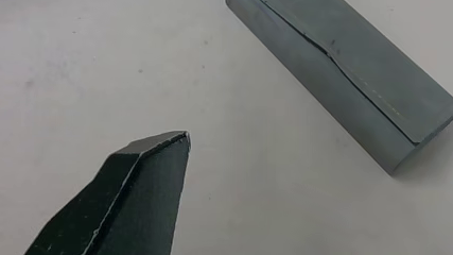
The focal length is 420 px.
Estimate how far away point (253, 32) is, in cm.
26.1
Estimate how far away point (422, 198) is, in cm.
21.6
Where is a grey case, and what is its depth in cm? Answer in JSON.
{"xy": [391, 106], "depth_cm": 21.3}
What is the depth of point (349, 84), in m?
0.221
